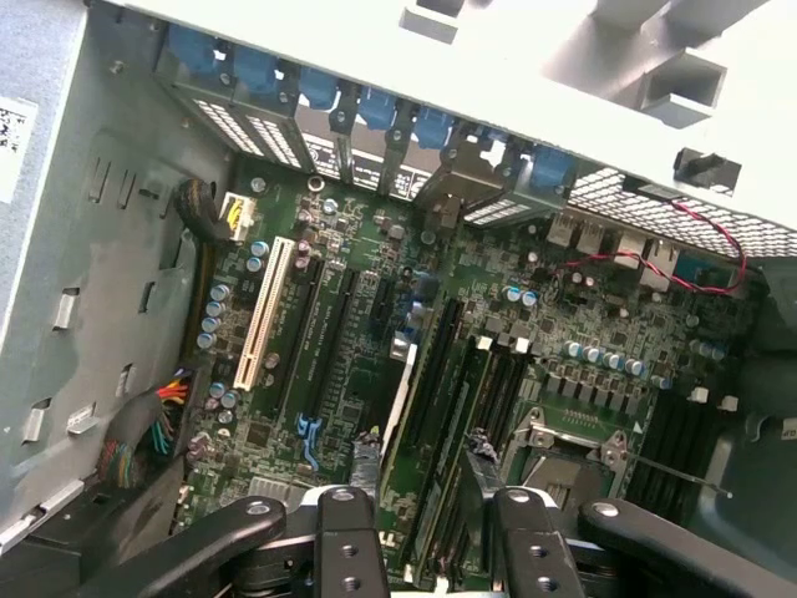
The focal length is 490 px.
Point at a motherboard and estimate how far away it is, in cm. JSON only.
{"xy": [364, 314], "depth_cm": 28.4}
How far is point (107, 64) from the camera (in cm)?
14.1
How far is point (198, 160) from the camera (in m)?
0.228
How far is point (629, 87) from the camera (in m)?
0.302
